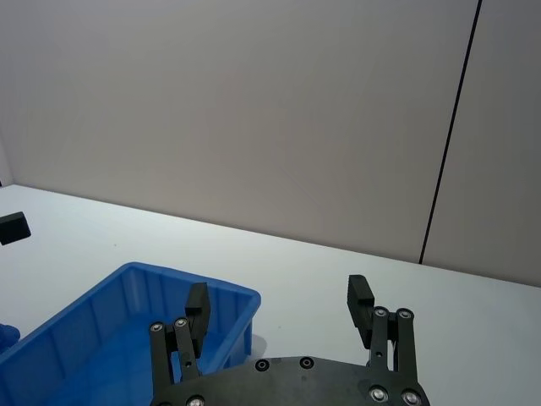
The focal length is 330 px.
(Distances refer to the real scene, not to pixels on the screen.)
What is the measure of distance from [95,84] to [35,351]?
0.538m

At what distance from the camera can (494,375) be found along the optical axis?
13.85 inches

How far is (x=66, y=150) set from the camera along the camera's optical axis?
29.73 inches

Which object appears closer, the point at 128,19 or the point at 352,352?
the point at 352,352

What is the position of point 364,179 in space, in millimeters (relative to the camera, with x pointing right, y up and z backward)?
(156, 39, -543)

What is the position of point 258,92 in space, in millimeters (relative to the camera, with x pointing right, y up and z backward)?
(-18, 184, -553)

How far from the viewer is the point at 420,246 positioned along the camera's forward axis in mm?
550

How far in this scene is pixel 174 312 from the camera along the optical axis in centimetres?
40.2

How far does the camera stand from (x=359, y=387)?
0.313 ft

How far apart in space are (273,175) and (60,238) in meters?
0.403

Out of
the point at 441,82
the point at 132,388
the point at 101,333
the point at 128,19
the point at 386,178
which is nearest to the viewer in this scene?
the point at 132,388

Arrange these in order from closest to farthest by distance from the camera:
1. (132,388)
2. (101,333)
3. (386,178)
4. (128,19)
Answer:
(132,388)
(101,333)
(386,178)
(128,19)

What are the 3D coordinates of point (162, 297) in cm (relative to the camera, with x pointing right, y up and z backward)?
(-12.8, -11.3, -39.9)

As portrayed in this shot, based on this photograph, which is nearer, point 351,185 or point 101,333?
point 101,333

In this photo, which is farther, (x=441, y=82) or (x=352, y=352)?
(x=441, y=82)

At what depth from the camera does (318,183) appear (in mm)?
574

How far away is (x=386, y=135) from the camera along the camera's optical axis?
0.506 metres

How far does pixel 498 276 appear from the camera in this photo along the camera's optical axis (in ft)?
1.706

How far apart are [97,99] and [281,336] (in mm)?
588

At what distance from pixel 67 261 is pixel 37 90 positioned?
16.89 inches

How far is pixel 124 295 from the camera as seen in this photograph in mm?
397

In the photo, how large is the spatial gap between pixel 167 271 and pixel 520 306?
475 millimetres

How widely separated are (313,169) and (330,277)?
181 millimetres
